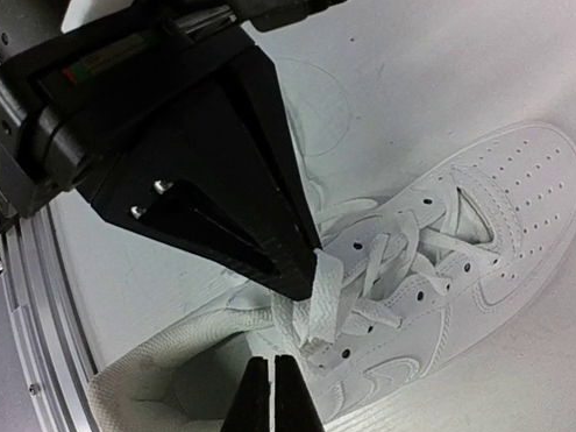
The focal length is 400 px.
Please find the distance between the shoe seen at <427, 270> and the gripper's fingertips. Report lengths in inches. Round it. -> approx. 3 inches
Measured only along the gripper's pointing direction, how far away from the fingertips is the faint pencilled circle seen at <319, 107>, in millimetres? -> approx. 221 millimetres
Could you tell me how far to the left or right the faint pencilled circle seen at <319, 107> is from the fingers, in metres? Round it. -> right by 0.03 metres
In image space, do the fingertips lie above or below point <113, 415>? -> above
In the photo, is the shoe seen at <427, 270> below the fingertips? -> no
